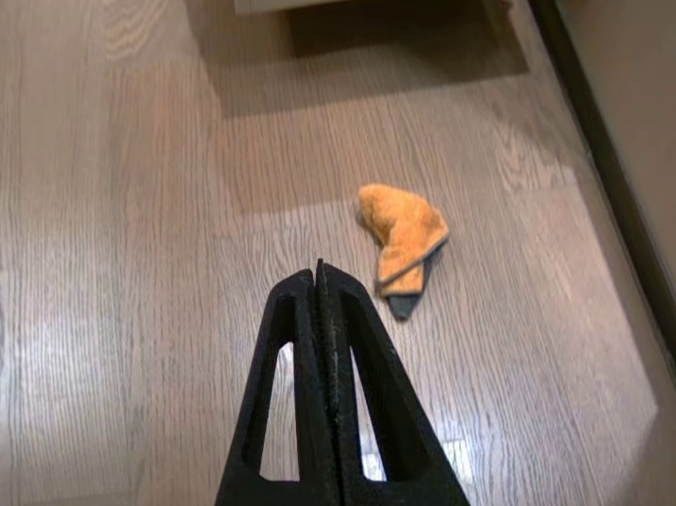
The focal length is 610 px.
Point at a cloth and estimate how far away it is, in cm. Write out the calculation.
Location: (403, 236)
Edges: (397, 187), (420, 297)
Apparent size = sqrt((420 - 397)^2 + (297 - 187)^2) = 112 px
True size: about 13.2 cm
Depth = focal length * true size / apparent size = 610 * 13.2 / 112 = 71.9 cm
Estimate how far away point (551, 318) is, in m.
0.715
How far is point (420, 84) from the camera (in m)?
0.843
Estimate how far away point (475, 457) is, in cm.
66.5
